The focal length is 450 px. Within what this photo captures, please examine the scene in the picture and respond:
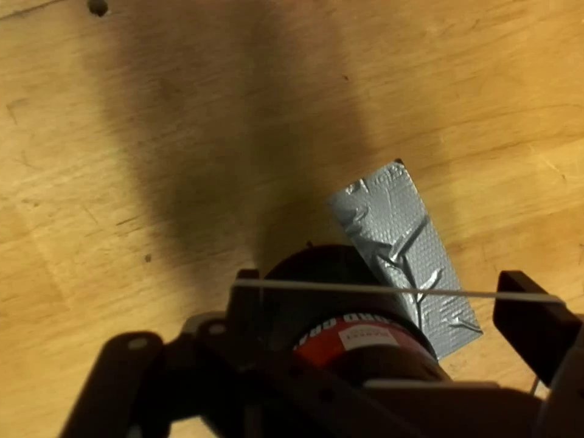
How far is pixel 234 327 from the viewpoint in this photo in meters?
0.12

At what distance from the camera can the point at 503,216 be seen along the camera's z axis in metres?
0.27

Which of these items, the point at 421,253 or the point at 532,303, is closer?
the point at 532,303

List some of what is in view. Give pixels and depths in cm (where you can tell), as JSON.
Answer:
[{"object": "cup", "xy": [323, 346], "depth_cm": 18.2}, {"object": "thin pale rubber band", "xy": [452, 292]}]

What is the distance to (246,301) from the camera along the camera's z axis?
13.1 centimetres

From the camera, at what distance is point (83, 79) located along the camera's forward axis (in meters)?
0.23

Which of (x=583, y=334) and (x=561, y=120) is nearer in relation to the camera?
(x=583, y=334)

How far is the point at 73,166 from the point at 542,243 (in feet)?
0.90

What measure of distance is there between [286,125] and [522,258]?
0.17 metres

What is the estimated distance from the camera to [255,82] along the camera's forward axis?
0.782ft

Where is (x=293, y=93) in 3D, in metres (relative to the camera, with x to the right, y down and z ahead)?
(0.001, -0.067, 0.241)

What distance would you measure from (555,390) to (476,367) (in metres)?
0.22

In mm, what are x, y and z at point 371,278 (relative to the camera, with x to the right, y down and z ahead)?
(46, 34, 256)

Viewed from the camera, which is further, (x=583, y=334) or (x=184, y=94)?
(x=184, y=94)

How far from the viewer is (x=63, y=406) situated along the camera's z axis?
0.882 ft

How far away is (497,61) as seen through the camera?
9.69 inches

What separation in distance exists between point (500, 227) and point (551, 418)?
0.695 ft

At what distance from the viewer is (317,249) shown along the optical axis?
0.26m
